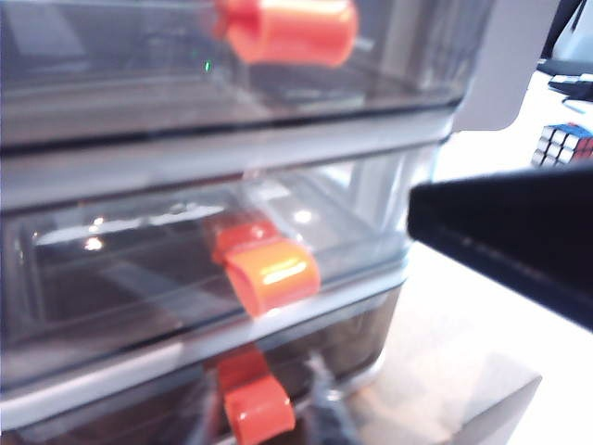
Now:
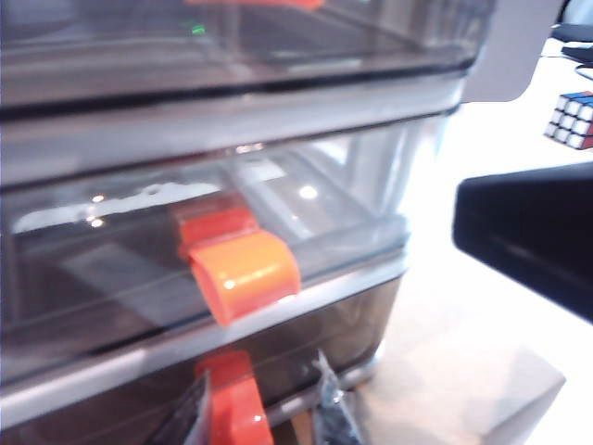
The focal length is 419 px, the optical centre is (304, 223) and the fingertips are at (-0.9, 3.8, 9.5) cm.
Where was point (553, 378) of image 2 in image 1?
[529, 377]
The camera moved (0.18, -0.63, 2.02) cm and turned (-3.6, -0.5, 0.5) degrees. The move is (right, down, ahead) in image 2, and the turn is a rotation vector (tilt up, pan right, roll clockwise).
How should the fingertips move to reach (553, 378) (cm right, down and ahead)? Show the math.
In image 1: (529, 377)
Lens distortion: small
With the camera's turn undone = (529, 377) rotated by (3.6, 0.5, -0.5) degrees = (530, 346)
Shift in y = 346 - 378 = -32 px
Pixels from centre = 346 - 223 = 123 px
Depth = (focal length * move down - pixels from centre * move ahead) / shift = (419 * (-0.63) - 123 * 2.02) / (-32) = (-263.97 - 248.46) / (-32) = -512.43 / (-32) = 16.0 cm
Right of the camera = (x - centre x) * depth / focal length = (553 - 304) * 16.0 / 419 = 9.5 cm
Down from the camera = (y - centre y) * depth / focal length = (378 - 223) * 16.0 / 419 = 5.9 cm
From the fingertips = (right, down, depth) - fingertips = (9.5, 5.9, 16.0) - (-0.9, 3.8, 9.5) = (10.4, 2.1, 6.5) cm
Between the fingers? no
